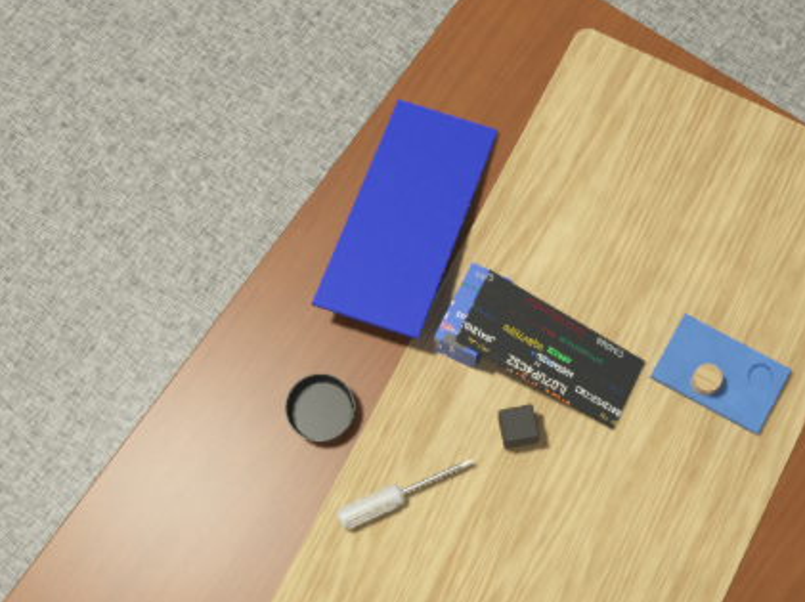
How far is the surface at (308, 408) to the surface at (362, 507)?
11 centimeters

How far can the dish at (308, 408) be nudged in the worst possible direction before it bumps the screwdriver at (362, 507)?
6 centimeters

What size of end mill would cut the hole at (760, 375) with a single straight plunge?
2 centimeters

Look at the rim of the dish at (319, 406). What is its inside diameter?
6 centimeters

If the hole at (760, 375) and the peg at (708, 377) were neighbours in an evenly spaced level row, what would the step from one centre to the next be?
5 centimeters

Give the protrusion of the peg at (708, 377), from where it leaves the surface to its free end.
2 centimeters

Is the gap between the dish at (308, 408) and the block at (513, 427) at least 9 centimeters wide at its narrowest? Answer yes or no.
Yes

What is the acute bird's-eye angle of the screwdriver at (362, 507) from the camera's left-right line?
24 deg

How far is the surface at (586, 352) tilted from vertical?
70 deg

